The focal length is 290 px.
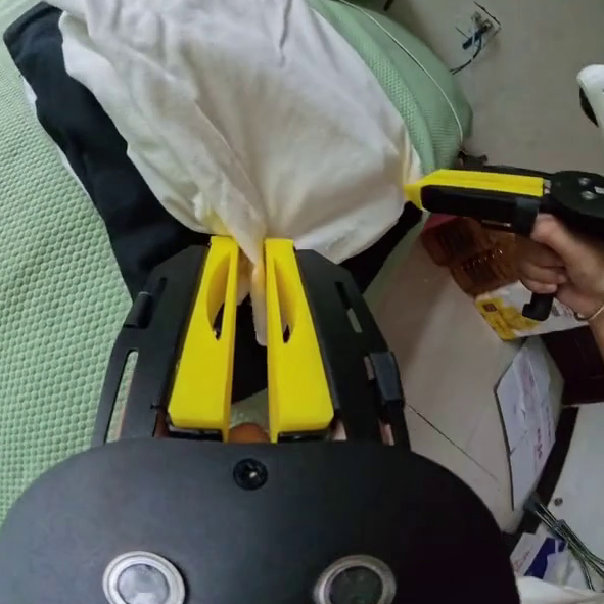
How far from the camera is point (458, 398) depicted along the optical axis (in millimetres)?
1263

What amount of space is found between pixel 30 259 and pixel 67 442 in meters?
0.207

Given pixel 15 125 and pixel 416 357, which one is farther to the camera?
pixel 416 357

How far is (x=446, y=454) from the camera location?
1.184m

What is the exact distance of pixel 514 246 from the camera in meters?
1.087

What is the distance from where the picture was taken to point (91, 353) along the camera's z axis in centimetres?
24.4

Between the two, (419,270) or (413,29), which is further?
(419,270)

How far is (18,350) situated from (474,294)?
167.2cm

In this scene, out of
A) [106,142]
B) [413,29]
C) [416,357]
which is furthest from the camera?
[416,357]

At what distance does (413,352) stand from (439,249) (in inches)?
19.30

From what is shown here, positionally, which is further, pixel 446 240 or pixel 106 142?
pixel 446 240

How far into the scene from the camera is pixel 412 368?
117.7 cm

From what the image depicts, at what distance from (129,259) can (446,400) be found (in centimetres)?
139.7

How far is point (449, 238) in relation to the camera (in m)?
1.215

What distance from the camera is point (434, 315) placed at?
50.18 inches

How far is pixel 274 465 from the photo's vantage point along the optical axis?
5.5 centimetres

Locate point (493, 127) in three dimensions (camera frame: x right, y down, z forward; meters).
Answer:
(0.744, -0.601, 0.819)

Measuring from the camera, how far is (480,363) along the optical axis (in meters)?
1.369

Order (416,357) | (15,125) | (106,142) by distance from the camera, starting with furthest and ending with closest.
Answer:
(416,357) > (15,125) > (106,142)

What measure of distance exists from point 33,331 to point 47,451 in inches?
5.25

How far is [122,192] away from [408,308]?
3.911ft

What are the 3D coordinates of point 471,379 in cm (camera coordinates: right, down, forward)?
(86.1, 41.0, 132.2)

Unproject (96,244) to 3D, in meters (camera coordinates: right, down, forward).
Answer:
(-0.224, -0.057, 0.257)
